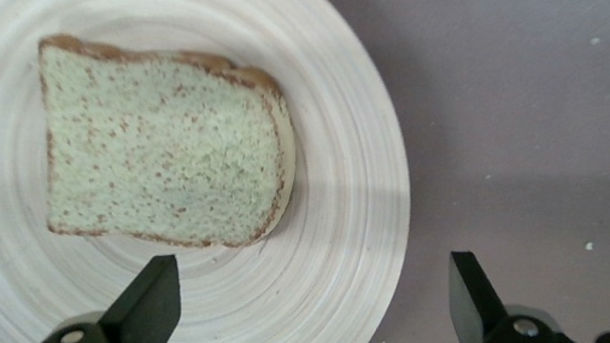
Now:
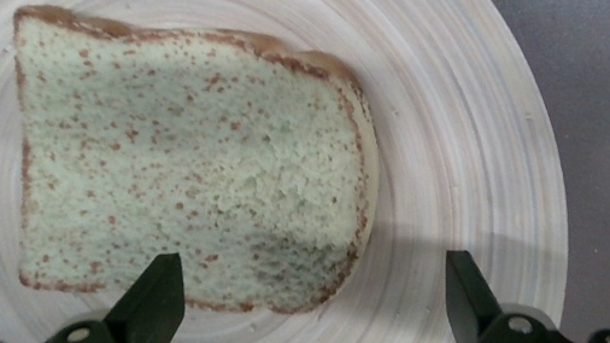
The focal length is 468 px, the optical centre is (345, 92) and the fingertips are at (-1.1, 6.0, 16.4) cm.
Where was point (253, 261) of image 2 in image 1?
[210, 211]
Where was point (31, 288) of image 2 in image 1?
[56, 233]
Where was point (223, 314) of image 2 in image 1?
[191, 249]
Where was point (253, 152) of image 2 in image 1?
[207, 137]
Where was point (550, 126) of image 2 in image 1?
[397, 121]
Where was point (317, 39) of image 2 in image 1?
[250, 57]
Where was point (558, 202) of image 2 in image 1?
[403, 168]
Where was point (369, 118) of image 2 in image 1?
[285, 113]
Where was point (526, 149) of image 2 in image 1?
[383, 135]
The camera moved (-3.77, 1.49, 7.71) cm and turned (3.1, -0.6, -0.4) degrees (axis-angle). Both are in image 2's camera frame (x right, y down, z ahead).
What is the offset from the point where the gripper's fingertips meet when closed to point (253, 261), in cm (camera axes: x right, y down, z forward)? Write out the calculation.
In image 1: (210, 211)
Lens distortion: small
Without the rotation = (210, 211) rotated by (-3.1, 0.6, 0.4) degrees = (212, 237)
Shift in x = 212 - 253 = -41 px
Pixels from centre = 212 - 345 = -133 px
Depth = (focal length · move right - pixels from centre · move ahead) / shift = (468 · (-3.77) - (-133) · 7.71) / (-41) = (-1764.36 - (-1025.43)) / (-41) = -738.93 / (-41) = 18.0 cm
Right of the camera = (x - centre x) · depth / focal length = (253 - 345) · 18.0 / 468 = -3.5 cm
Down from the camera = (y - centre y) · depth / focal length = (261 - 92) · 18.0 / 468 = 6.5 cm
Offset = (right, down, depth) - fingertips = (-3.5, 6.5, 18.0) - (-1.1, 6.0, 16.4) = (-2.4, 0.5, 1.6) cm
Between the fingers? maybe
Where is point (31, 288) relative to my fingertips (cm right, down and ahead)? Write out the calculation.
In image 1: (56, 233)
Lens distortion: small
Without the rotation = (56, 233) rotated by (-3.1, 0.6, 0.4) degrees = (57, 258)
Shift in y = 258 - 288 = -30 px
Pixels from centre = 258 - 92 = 166 px
Depth = (focal length · move down - pixels from centre · move ahead) / shift = (468 · 1.49 - 166 · 7.71) / (-30) = (697.32 - 1279.86) / (-30) = -582.54 / (-30) = 19.4 cm
Right of the camera ≈ -13.2 cm
Down from the camera ≈ 8.2 cm
Offset = (right, down, depth) - fingertips = (-13.2, 8.2, 19.4) - (-1.1, 6.0, 16.4) = (-12.1, 2.2, 3.0) cm
Between the fingers? no
